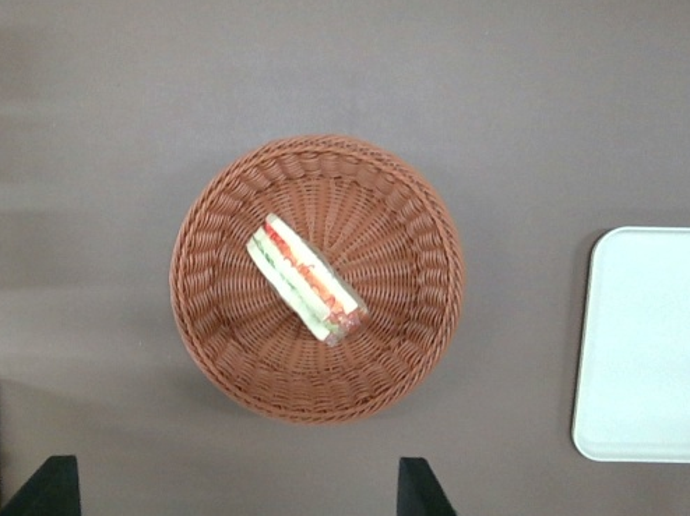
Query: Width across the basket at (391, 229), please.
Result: 11.5 inches.
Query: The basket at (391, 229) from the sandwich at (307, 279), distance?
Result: 5.1 inches.
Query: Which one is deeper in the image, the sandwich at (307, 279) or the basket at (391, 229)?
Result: The basket.
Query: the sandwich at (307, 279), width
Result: 2.0 inches.
